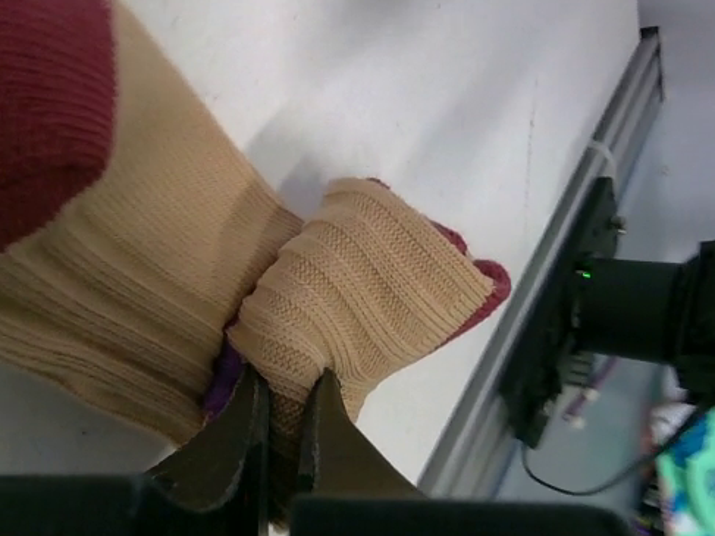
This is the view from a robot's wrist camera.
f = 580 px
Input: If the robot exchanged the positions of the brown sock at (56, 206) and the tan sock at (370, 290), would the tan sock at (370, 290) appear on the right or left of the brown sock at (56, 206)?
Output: left
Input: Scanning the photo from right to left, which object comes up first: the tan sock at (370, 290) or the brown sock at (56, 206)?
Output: the tan sock
